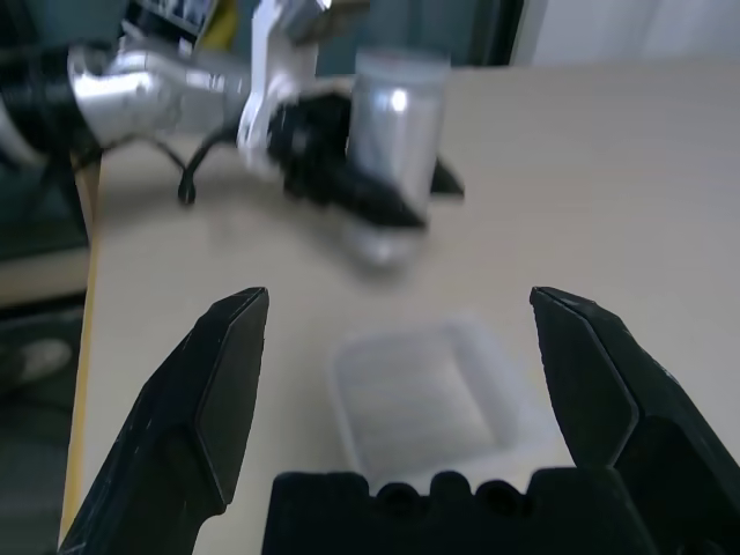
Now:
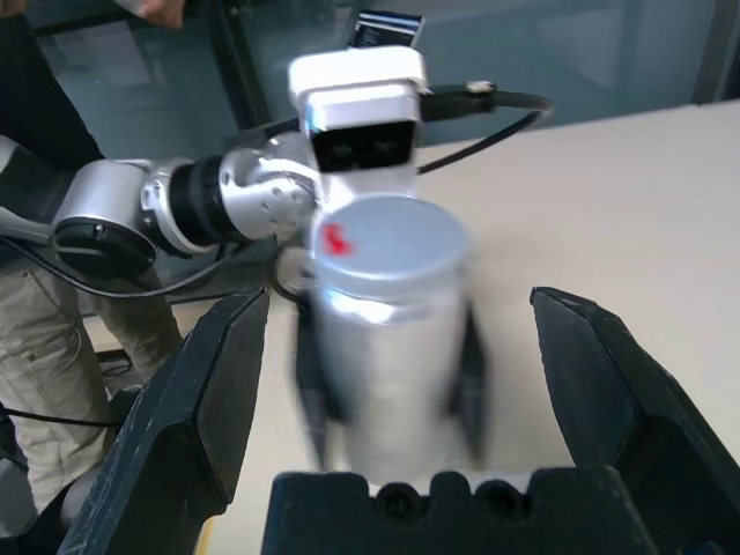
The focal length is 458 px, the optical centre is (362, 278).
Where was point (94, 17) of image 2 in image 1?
out of view
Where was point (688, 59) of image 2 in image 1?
[460, 31]
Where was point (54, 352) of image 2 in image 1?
out of view
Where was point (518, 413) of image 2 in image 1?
[365, 307]
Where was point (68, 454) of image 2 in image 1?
out of view
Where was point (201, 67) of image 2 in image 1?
out of view
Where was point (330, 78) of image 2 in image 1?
out of view
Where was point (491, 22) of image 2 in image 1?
out of view
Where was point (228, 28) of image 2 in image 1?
out of view
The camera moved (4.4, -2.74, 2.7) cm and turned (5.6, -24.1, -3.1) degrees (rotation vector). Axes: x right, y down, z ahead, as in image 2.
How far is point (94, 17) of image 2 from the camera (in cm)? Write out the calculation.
Same point in image 1: out of view, so can't triangulate
Estimated depth: about 114.4 cm
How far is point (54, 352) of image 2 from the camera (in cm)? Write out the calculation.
Same point in image 1: out of view, so can't triangulate
Estimated depth: about 68.6 cm
